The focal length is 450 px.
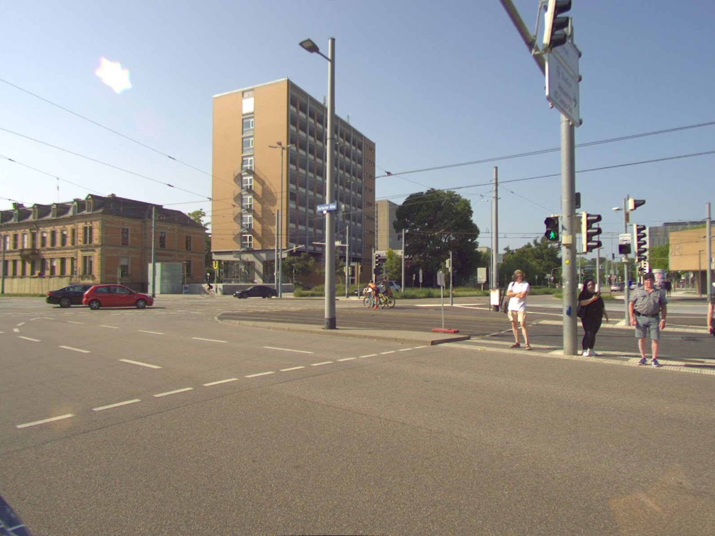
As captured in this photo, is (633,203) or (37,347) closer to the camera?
(37,347)

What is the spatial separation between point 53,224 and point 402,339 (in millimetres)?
72478

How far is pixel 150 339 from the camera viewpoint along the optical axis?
11.5 m

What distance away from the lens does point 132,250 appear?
64.4 metres

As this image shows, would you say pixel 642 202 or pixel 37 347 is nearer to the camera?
pixel 37 347

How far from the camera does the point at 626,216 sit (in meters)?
17.1

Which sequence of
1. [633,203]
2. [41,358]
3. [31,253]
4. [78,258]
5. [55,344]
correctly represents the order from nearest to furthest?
[41,358]
[55,344]
[633,203]
[78,258]
[31,253]

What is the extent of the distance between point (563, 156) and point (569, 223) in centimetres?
144

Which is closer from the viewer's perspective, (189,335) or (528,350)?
(528,350)

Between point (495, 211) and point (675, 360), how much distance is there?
1623 cm

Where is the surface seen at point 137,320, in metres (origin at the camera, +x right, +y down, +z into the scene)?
(-9.51, 2.20, 18.83)

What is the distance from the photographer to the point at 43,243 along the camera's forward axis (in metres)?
67.5

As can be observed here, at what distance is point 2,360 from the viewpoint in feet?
26.1

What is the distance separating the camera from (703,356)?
399 inches

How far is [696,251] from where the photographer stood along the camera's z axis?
53.6 meters

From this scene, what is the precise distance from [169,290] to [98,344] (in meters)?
53.1

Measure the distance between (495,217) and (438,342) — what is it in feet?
50.3

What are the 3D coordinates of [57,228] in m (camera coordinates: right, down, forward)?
(-45.49, -5.91, 65.34)

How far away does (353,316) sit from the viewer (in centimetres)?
2177

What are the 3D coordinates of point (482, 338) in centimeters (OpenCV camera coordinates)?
(370, 202, 1343)

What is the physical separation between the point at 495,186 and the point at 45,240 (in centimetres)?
6977

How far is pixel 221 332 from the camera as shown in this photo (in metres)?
13.6

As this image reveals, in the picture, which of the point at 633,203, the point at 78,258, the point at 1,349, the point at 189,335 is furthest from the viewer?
the point at 78,258
